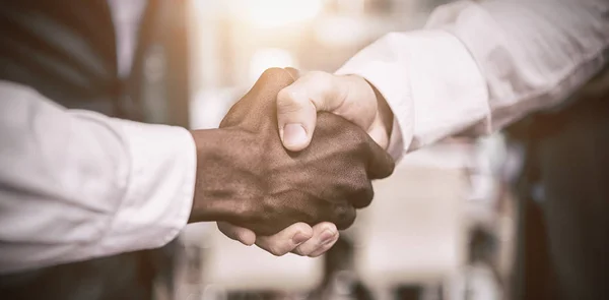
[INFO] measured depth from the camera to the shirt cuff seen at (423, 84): 66 cm
